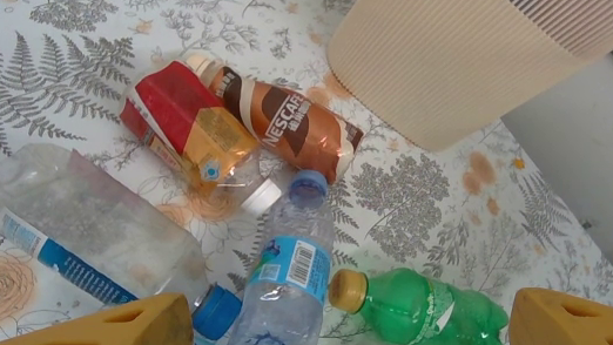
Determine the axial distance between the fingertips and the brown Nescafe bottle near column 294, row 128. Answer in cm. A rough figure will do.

28

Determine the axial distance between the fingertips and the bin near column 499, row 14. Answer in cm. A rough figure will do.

32

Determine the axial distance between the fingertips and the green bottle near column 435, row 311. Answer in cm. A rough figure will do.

20

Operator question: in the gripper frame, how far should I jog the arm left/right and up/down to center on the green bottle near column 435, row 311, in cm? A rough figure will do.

right: 7 and down: 20

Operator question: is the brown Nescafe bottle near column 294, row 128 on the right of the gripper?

nope

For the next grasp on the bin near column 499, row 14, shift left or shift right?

right

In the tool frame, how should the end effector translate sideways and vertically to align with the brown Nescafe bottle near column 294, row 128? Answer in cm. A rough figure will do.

left: 4 and down: 8

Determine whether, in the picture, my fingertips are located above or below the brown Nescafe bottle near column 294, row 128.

below

